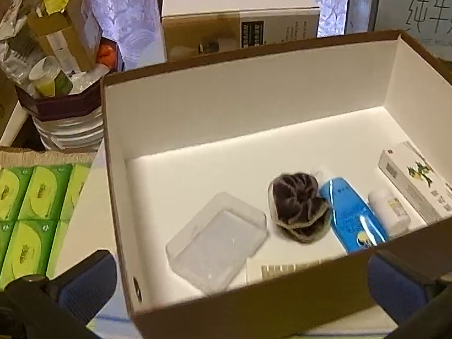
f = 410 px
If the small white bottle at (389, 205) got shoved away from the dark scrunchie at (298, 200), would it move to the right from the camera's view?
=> yes
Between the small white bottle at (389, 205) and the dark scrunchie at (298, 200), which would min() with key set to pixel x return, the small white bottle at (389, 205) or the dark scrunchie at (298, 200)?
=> the dark scrunchie
